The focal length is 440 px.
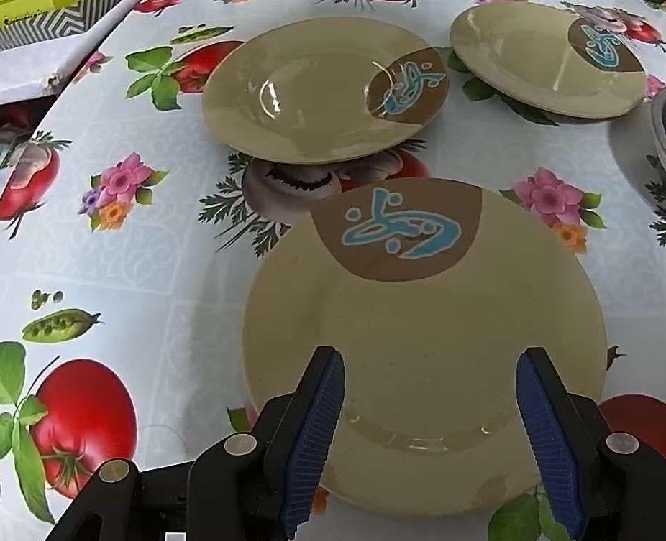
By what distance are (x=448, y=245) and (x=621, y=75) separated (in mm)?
207

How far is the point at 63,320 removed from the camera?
0.660 feet

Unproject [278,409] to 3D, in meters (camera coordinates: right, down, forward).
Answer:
(-0.013, 0.031, 0.097)

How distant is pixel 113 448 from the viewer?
6.62 inches

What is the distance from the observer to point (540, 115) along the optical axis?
0.804 ft

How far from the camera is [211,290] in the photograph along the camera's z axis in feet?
0.663

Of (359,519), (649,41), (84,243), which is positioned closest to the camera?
(359,519)

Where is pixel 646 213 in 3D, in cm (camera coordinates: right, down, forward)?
(17.4, -3.1, 20.1)

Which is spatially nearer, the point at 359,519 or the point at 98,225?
the point at 359,519

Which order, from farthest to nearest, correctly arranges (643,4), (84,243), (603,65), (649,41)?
1. (643,4)
2. (649,41)
3. (603,65)
4. (84,243)

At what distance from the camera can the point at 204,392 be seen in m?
0.178

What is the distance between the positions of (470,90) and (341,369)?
216 mm

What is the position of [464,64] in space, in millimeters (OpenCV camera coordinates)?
(79, -132, 251)

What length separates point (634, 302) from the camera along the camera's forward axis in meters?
0.177

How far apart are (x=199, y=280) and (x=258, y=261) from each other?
3.0 centimetres

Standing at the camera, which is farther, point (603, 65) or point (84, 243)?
point (603, 65)

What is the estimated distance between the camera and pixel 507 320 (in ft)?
0.582

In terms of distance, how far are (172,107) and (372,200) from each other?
0.166 m

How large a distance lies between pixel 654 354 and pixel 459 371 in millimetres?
96

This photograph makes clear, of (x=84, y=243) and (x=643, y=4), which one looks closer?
(x=84, y=243)

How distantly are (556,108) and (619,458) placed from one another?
0.224 meters

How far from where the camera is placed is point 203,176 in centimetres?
23.8

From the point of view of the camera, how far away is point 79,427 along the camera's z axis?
0.174 m
